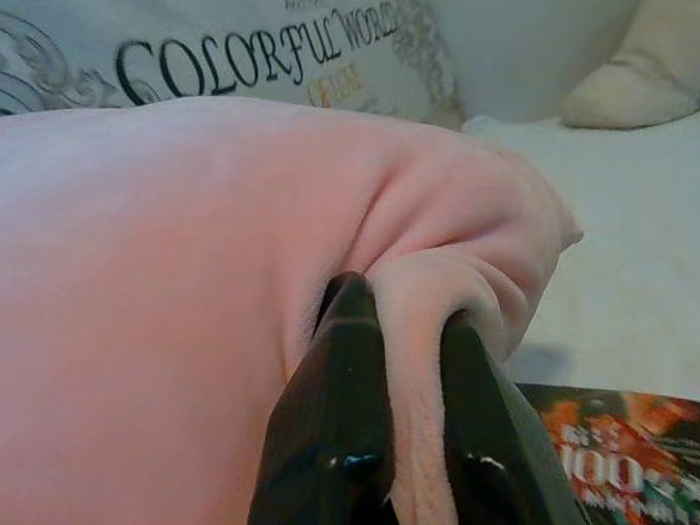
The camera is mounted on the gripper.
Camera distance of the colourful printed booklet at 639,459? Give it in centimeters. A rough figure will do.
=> Maybe 30 cm.
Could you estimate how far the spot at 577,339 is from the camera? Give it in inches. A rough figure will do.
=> Maybe 17 in.
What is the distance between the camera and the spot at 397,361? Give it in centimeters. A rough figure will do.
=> Somewhere near 7 cm.
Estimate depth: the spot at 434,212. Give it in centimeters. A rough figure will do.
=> Looks like 12 cm.
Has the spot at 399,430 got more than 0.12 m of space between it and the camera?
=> Nope.
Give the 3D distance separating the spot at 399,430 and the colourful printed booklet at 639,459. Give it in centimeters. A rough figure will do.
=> Roughly 31 cm in a straight line.
